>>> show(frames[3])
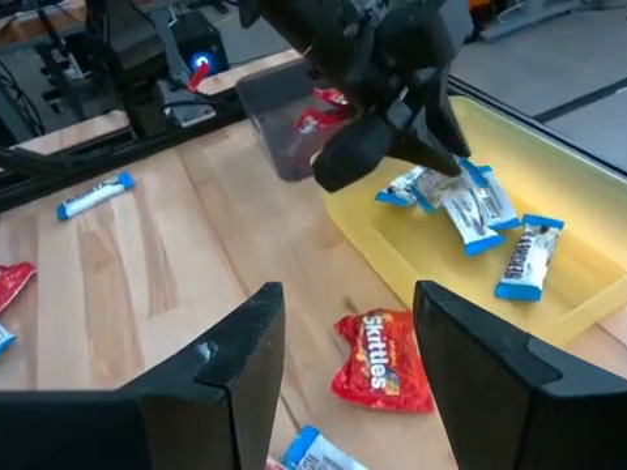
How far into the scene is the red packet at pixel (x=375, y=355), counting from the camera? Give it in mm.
Approximately 305 mm.
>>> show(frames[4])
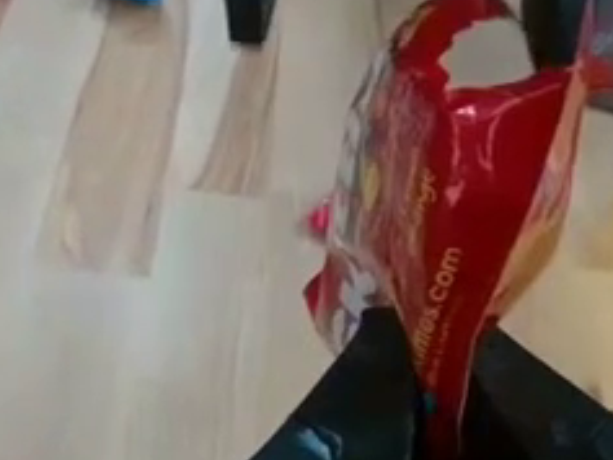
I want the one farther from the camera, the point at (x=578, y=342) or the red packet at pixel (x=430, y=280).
The point at (x=578, y=342).
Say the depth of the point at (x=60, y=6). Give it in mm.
Approximately 417 mm.
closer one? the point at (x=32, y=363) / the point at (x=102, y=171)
The point at (x=32, y=363).
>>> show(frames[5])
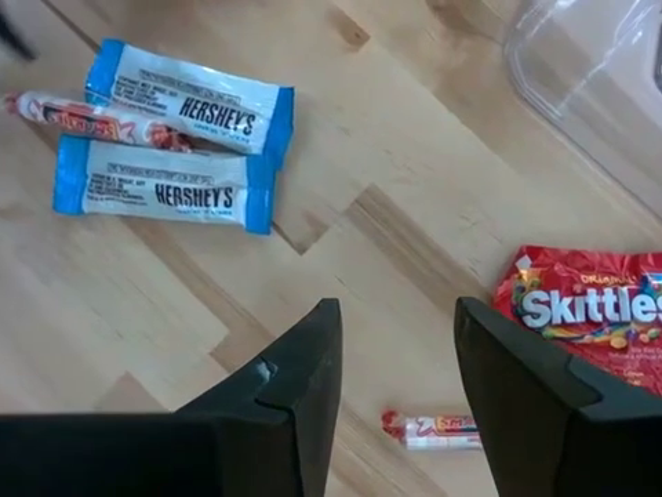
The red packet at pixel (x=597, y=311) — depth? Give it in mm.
Approximately 165 mm.
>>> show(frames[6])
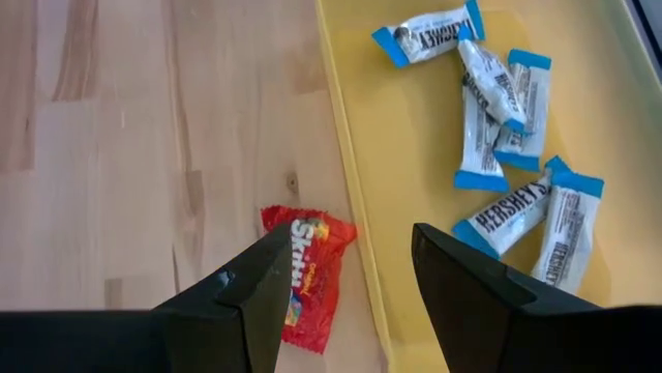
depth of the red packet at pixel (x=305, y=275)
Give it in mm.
Approximately 206 mm.
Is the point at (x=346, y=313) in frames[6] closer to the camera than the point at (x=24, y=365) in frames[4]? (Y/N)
Y.
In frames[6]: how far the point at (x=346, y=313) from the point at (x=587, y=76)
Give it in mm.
Approximately 257 mm.
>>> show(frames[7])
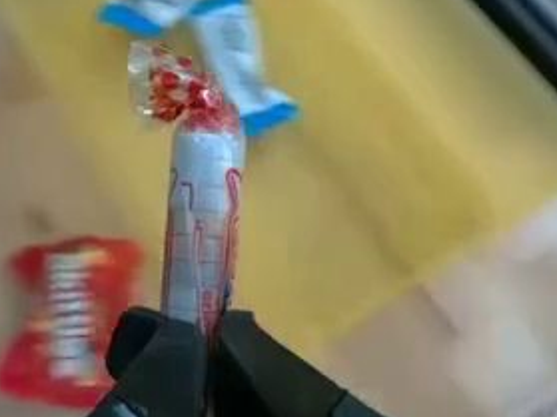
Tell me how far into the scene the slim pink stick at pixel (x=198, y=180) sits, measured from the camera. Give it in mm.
Approximately 105 mm.
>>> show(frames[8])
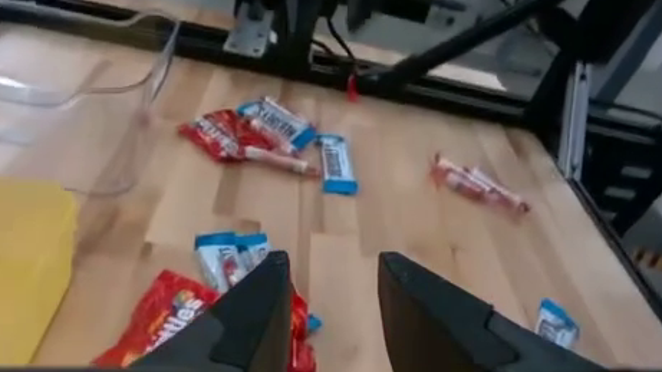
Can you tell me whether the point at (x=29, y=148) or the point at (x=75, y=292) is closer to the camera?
The point at (x=75, y=292).
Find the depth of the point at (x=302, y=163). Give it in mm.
Approximately 461 mm.
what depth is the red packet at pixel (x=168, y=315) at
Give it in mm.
Approximately 288 mm.
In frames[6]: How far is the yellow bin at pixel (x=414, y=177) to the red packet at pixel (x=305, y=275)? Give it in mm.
Approximately 101 mm.
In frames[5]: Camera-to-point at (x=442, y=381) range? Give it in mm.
Approximately 182 mm.
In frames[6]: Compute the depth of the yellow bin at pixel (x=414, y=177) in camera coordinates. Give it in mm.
Approximately 238 mm.
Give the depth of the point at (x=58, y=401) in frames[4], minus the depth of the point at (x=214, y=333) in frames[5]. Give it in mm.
85 mm.
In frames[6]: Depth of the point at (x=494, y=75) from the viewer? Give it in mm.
Approximately 230 mm.
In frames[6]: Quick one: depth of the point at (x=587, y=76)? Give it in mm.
Approximately 260 mm.
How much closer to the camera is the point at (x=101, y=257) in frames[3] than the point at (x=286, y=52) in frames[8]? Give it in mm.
158 mm.
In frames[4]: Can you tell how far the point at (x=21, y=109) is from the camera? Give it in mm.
Approximately 364 mm.
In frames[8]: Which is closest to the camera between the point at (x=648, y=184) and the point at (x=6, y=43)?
The point at (x=6, y=43).
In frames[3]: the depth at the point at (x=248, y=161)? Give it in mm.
Approximately 539 mm.
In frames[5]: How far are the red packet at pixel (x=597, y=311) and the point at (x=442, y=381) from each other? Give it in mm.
Approximately 67 mm.
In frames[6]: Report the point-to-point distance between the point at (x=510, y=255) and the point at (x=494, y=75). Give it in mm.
Approximately 123 mm.
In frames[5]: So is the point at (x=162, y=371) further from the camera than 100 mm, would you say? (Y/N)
Y.
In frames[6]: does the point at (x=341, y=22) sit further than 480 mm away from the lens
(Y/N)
N.
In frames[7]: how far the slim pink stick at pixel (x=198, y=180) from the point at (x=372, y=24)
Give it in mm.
Approximately 307 mm.
